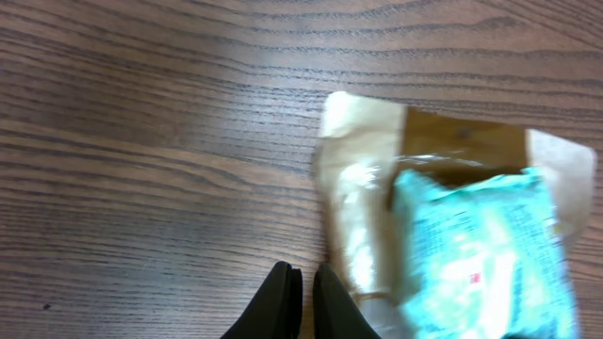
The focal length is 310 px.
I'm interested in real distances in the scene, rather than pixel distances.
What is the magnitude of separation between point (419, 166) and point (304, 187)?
0.073m

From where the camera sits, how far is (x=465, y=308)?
149mm

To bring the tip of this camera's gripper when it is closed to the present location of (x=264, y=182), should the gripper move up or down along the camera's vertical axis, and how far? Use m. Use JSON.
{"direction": "up", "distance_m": 0.027}

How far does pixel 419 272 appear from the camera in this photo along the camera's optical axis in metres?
0.154

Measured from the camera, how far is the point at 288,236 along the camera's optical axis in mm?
189

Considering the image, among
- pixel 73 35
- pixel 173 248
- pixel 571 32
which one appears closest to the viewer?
pixel 73 35

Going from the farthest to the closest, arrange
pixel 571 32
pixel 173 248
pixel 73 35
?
1. pixel 571 32
2. pixel 173 248
3. pixel 73 35

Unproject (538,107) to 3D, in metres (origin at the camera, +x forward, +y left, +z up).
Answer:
(0.215, -0.168, 0.045)

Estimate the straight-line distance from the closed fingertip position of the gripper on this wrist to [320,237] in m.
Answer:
0.101

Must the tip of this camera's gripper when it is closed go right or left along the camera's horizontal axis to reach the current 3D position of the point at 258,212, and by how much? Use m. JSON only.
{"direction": "left", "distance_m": 0.025}

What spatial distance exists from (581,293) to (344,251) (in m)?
0.245

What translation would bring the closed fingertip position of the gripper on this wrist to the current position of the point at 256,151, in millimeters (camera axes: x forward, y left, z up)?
(78, 25, 45)

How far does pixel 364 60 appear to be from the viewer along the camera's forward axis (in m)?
0.177

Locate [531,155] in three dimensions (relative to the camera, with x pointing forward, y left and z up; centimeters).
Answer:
(22.1, -16.7, 1.1)

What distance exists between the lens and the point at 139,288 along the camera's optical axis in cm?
17.4

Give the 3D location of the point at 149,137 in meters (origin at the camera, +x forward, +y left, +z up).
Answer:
(0.158, 0.079, 0.017)

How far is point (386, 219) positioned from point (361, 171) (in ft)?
0.109

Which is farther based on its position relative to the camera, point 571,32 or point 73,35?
point 571,32

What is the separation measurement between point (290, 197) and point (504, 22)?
0.177 meters

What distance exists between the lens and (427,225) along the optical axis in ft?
0.512

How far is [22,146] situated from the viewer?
0.478 feet

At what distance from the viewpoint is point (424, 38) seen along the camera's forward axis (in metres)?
0.184

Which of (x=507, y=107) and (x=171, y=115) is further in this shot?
(x=507, y=107)

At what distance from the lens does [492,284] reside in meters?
0.149

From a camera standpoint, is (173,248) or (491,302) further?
(173,248)

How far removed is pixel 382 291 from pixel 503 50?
17.5 cm
